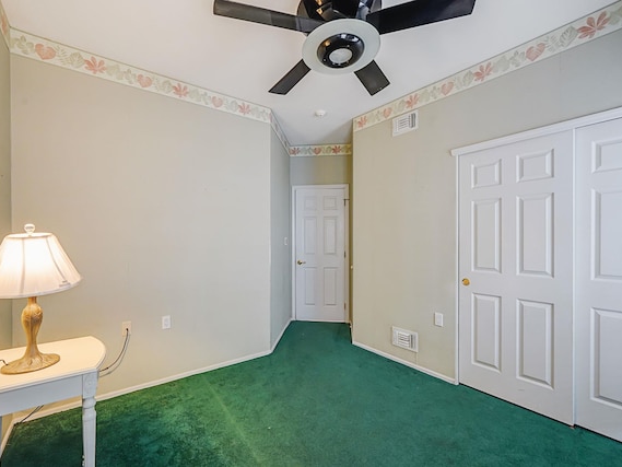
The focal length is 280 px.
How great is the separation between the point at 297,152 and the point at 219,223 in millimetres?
1953

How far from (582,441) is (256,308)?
8.13ft

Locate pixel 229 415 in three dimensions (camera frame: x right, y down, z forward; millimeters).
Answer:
(-555, 1224, 1892)

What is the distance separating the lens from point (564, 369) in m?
1.83

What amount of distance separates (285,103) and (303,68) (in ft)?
3.89

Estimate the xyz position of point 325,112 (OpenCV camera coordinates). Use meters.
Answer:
(0.15, -1.28, 2.98)

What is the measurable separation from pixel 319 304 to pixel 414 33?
10.7 feet

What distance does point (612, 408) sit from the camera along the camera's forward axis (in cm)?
168

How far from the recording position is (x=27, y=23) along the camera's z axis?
171 cm

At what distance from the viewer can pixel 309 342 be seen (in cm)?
321

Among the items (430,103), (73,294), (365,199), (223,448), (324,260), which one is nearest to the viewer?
(223,448)

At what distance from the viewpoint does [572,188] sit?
71.0 inches

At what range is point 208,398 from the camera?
2083mm

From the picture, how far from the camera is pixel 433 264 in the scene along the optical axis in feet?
8.17

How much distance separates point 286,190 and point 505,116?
2474mm

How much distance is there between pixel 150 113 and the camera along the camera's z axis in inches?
88.8

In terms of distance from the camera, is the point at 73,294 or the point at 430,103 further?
the point at 430,103

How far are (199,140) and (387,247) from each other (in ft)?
6.70

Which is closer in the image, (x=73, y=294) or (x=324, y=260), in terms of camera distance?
(x=73, y=294)

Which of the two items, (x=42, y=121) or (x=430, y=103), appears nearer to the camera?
(x=42, y=121)

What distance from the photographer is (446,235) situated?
7.91 ft

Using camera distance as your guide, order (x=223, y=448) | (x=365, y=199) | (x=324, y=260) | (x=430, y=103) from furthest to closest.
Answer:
(x=324, y=260)
(x=365, y=199)
(x=430, y=103)
(x=223, y=448)

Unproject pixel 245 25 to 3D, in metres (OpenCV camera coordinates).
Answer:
(-0.41, -1.29, 1.74)
